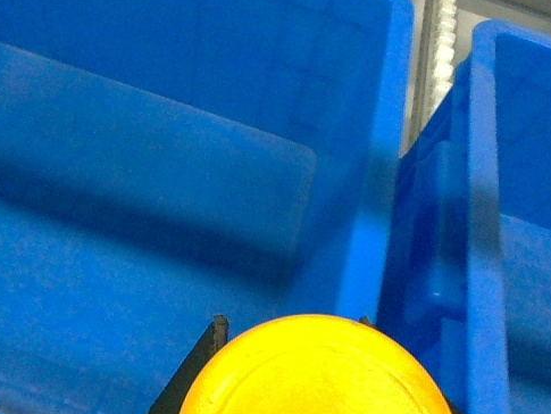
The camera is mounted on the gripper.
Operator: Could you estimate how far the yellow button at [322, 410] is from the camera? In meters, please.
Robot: The camera is 0.061 meters from the yellow button at [322, 410].
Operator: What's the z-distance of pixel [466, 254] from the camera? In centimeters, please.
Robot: Roughly 21.2 centimeters from the viewpoint.
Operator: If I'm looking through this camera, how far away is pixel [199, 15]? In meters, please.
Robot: It's about 0.347 meters away.
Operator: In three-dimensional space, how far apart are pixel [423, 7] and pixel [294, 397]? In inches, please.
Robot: Around 30.6 inches.
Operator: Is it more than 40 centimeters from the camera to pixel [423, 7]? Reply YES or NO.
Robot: YES
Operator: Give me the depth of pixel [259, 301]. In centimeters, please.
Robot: Pixel [259, 301] sits about 34.0 centimeters away.
